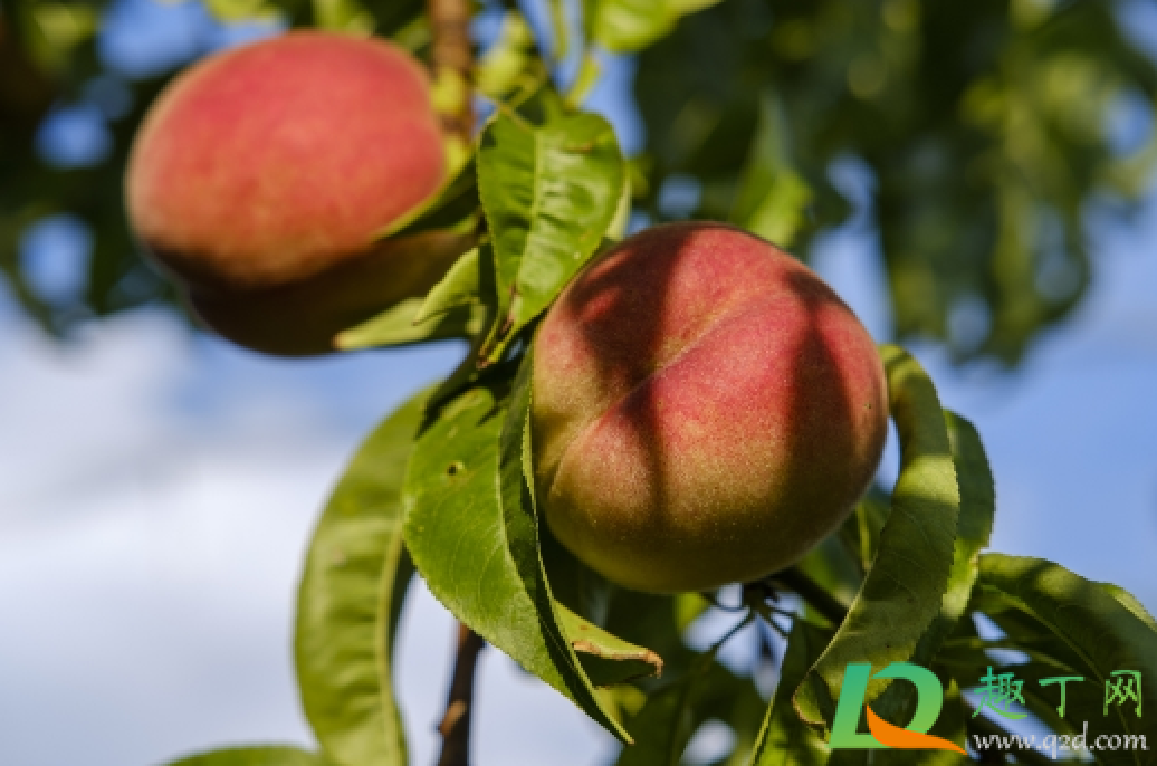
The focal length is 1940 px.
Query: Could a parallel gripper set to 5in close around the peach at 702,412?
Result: Yes
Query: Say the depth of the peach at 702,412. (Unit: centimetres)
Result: Close to 36.1cm.
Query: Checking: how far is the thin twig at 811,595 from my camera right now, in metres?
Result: The depth is 0.404m.
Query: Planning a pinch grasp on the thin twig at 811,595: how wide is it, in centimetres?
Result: Close to 0.4cm.
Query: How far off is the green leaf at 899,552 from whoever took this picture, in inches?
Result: The depth is 13.9in.
